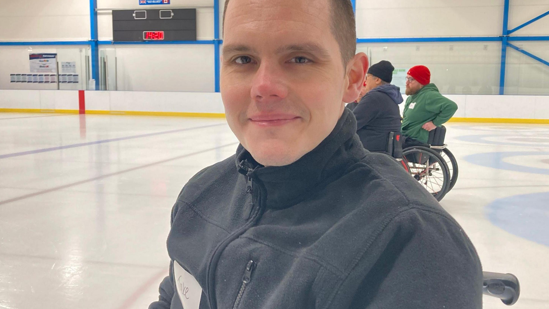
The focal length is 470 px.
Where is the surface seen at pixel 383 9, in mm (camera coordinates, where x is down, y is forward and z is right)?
(-4546, 14425, 3416)

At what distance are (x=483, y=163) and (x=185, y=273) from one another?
238 inches

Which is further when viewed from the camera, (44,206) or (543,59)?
(543,59)

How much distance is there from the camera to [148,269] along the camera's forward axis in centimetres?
270

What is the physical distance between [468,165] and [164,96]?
1082cm

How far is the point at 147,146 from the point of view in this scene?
7758mm

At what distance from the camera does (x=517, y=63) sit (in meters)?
13.3

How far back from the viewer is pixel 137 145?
7.88m

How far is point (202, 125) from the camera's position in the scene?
11609 mm

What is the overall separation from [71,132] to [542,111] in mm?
11723

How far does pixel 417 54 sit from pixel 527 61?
308 cm

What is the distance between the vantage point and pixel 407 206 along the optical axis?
2.35 feet

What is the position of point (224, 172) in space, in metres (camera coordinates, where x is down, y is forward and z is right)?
(0.04, 1.12, -0.12)

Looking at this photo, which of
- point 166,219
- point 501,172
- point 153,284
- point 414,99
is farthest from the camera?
point 501,172

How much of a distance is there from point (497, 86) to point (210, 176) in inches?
550

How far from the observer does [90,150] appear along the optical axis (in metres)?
7.25

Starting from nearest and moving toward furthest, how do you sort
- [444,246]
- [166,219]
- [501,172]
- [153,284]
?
1. [444,246]
2. [153,284]
3. [166,219]
4. [501,172]

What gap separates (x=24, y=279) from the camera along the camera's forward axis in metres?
2.54

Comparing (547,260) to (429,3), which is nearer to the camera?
(547,260)

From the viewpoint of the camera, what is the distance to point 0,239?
3.19 m

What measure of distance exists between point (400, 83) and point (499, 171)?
8.49 metres

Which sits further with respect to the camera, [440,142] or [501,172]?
[501,172]

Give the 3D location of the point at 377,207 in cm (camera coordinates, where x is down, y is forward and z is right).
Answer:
(8, 73, 16)
